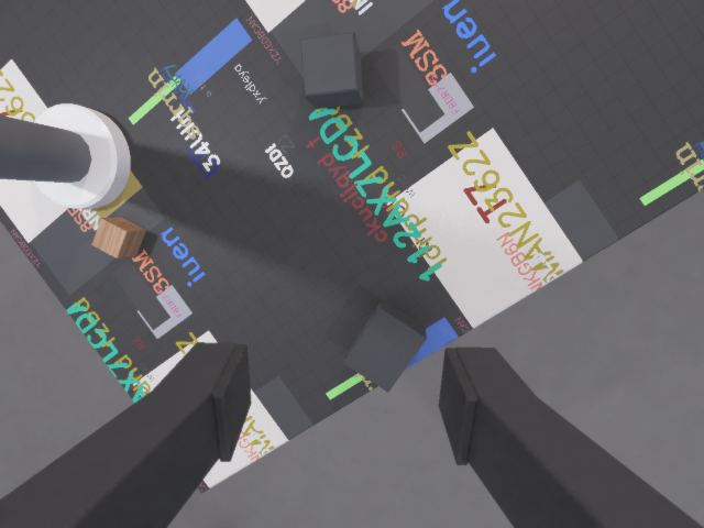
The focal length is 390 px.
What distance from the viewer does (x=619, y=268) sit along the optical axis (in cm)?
111.8

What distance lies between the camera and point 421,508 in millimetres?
1308

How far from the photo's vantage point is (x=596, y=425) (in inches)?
46.83

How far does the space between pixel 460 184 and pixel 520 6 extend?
0.452 ft

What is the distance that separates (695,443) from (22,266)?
2.239 m

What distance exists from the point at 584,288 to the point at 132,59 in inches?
47.20

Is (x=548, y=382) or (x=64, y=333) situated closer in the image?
(x=548, y=382)

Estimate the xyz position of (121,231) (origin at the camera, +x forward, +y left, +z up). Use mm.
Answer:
(341, 199, 28)

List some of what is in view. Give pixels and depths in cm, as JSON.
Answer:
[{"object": "block", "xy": [385, 345], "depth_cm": 31.9}, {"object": "cube", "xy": [118, 237], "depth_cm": 34.3}]

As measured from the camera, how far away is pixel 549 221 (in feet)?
1.041

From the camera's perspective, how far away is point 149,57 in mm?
343

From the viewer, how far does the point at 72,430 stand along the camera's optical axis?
145.7 centimetres

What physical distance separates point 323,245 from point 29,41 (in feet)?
1.066

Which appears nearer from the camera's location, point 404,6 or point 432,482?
point 404,6

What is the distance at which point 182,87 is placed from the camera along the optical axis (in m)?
0.343

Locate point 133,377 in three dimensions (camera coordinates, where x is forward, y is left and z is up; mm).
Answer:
(391, 217, -113)

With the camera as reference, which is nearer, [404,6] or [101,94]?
[404,6]

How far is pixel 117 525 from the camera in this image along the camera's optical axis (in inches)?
2.09
